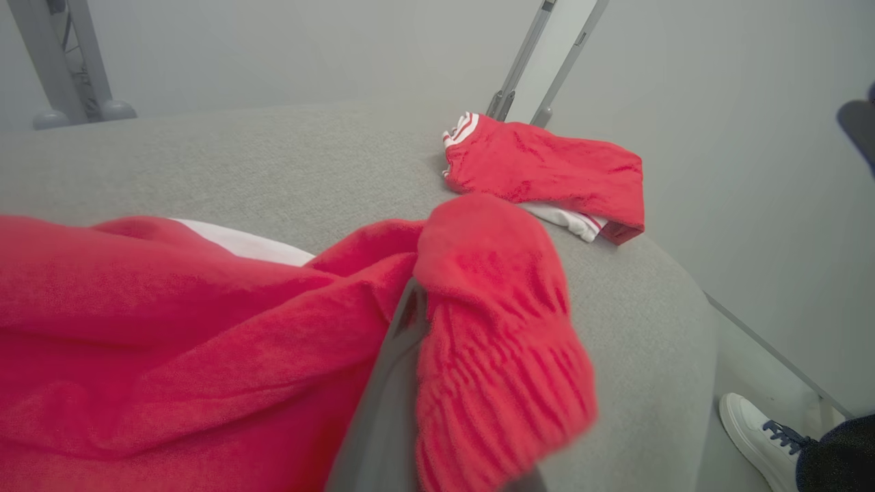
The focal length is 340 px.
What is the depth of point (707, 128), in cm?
80.4
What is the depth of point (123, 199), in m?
0.190
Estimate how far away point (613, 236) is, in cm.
34.2
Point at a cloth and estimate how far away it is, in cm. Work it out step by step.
Position in the image: (575, 175)
Edges: (446, 158), (642, 202)
Size in the image = sqrt((642 - 446)**2 + (202 - 158)**2) = 201 px
Physical size ~ 20.1 cm
Depth = focal length * physical size / size in the image = 340 * 20.1 / 201 = 34.0 cm
